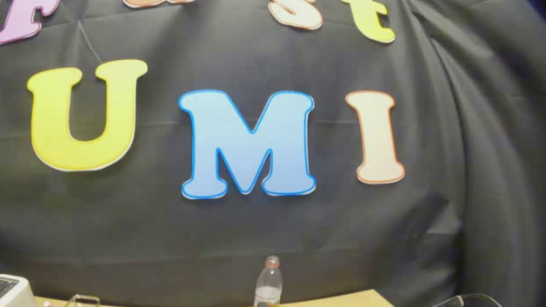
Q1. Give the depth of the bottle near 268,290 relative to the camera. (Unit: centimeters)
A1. 57.0 centimeters

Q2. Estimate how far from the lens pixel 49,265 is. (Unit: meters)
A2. 0.523 meters

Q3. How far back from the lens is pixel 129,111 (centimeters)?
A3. 58.7 centimeters

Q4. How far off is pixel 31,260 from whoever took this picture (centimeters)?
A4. 50.2 centimeters

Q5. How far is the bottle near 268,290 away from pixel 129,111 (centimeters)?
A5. 58.1 centimeters

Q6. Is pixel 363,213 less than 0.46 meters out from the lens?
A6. no

